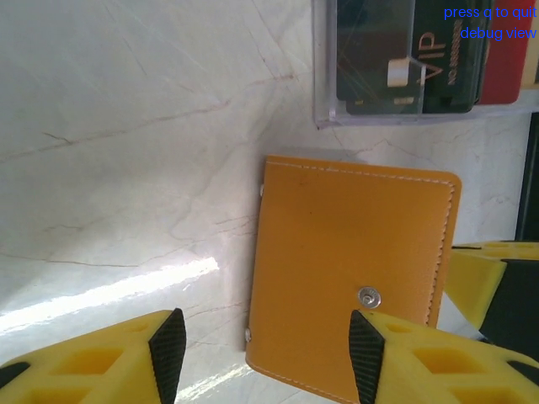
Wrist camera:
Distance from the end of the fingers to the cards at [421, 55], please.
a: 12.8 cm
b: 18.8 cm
a: 12.8 cm
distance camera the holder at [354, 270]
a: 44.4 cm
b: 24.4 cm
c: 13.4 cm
c: 13.4 cm
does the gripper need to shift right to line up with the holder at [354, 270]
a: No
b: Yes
b: Yes
